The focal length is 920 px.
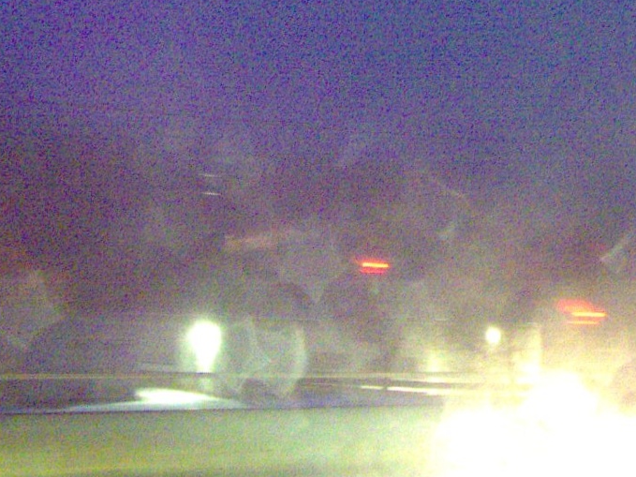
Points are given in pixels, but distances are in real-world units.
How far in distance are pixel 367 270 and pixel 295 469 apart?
831cm

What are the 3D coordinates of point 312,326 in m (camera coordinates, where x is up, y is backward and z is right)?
(-6.13, -66.36, -0.32)

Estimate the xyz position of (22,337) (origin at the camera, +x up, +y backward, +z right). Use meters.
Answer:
(-3.62, -35.19, -10.94)

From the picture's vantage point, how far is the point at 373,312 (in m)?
16.4

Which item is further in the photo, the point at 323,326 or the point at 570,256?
the point at 323,326

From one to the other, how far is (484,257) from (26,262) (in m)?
22.3

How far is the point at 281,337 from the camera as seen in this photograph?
39.5m

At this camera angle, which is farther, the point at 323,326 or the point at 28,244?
the point at 323,326

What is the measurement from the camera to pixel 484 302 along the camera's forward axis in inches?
1858

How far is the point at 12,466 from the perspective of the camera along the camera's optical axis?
24.1ft

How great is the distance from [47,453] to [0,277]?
132ft

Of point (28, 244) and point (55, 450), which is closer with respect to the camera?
point (55, 450)

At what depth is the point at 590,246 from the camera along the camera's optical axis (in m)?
11.4

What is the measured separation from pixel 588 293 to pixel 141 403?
6.15 meters

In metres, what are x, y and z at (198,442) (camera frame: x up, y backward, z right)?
(-1.71, -8.02, -1.04)

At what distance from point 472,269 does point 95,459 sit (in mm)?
40968

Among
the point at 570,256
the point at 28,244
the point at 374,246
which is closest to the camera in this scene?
the point at 570,256

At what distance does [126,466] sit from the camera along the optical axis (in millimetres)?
7669

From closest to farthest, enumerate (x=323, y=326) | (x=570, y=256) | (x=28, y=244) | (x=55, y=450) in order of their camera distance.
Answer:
(x=55, y=450) → (x=570, y=256) → (x=28, y=244) → (x=323, y=326)

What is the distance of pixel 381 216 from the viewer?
1637 cm

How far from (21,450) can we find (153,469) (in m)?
1.07

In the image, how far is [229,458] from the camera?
8.08 metres

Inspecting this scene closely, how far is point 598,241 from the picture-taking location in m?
11.4
